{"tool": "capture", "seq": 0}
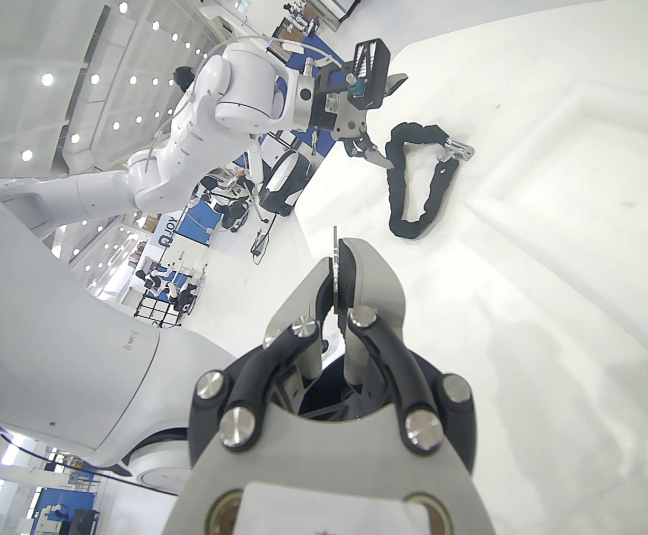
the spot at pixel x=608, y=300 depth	0.18 meters.
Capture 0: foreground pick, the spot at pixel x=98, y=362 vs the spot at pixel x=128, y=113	The spot at pixel x=98, y=362.
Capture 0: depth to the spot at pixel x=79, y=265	4.72 meters.
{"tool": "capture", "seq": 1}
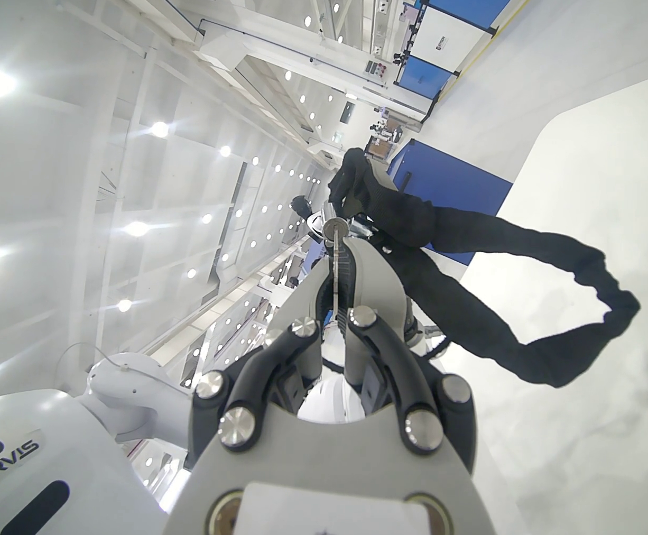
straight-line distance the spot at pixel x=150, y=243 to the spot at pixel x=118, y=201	0.85 meters.
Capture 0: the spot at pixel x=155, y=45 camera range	4.31 meters.
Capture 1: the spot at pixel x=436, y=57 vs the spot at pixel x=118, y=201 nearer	The spot at pixel x=118, y=201.
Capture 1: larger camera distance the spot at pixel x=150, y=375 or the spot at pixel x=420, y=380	The spot at pixel x=150, y=375.
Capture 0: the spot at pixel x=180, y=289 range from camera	4.20 meters.
